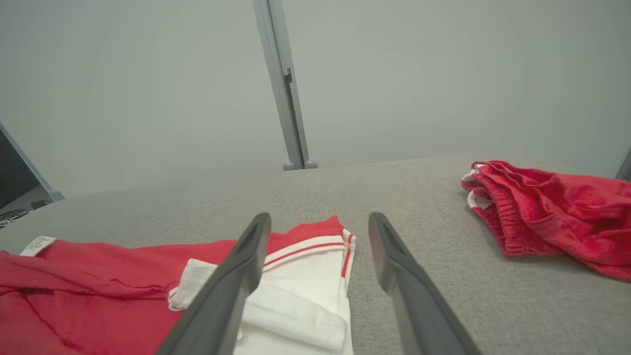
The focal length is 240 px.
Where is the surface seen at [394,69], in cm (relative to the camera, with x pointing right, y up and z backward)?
(20.6, 32.1, -61.2)

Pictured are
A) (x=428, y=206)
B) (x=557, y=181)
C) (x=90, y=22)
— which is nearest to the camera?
(x=557, y=181)

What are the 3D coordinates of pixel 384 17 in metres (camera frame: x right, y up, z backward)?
(0.165, 0.416, -0.555)

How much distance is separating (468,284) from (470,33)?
62.2 cm

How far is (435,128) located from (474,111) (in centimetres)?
10.5

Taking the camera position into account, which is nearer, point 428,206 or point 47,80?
point 428,206

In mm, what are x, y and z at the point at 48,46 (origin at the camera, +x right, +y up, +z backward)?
(-756, 429, -650)

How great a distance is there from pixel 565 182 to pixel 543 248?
61mm

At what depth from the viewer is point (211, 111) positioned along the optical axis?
72.2 centimetres

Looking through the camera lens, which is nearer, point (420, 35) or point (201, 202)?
point (201, 202)

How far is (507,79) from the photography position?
59.4 centimetres

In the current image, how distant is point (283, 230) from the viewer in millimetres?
285

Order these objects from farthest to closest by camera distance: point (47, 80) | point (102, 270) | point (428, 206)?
1. point (47, 80)
2. point (428, 206)
3. point (102, 270)

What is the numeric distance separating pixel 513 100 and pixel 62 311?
3.070 feet

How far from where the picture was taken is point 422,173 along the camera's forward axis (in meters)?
0.373

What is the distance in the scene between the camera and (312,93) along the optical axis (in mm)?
666

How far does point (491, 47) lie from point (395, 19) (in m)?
0.242

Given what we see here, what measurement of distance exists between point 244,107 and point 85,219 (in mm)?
465

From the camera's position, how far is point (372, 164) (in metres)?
0.429

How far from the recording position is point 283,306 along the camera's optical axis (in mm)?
177

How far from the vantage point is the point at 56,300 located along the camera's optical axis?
0.231 metres

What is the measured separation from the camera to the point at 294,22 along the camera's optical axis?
581 millimetres
